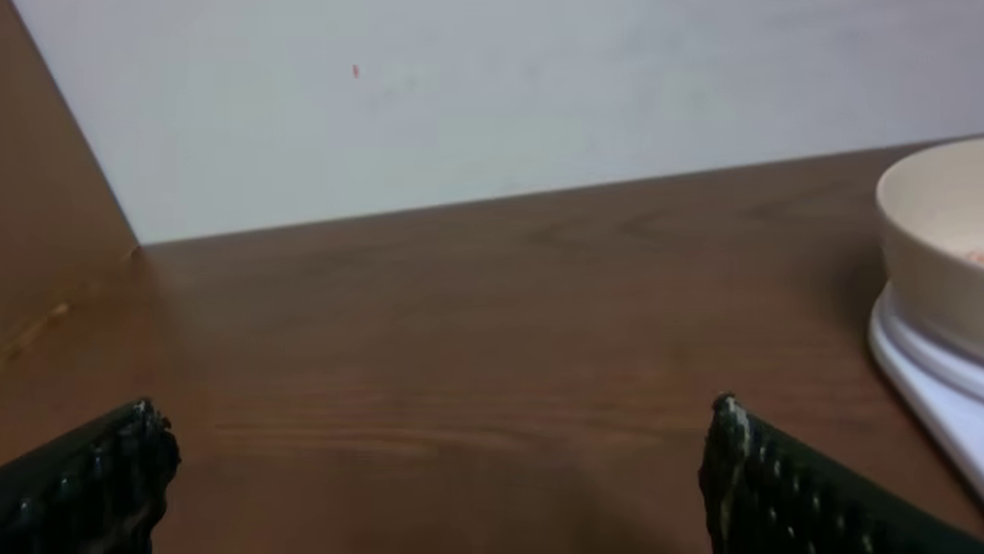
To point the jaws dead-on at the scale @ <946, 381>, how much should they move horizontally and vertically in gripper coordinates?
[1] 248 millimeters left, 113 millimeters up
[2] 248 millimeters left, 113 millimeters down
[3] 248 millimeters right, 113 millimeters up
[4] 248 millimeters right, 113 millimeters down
4
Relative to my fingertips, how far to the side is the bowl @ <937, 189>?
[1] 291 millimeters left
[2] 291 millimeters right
2
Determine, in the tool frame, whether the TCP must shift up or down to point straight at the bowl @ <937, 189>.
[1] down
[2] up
1
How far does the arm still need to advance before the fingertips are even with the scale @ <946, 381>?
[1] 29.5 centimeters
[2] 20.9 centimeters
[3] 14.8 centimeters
3
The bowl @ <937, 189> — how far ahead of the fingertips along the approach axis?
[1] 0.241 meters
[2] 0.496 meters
1
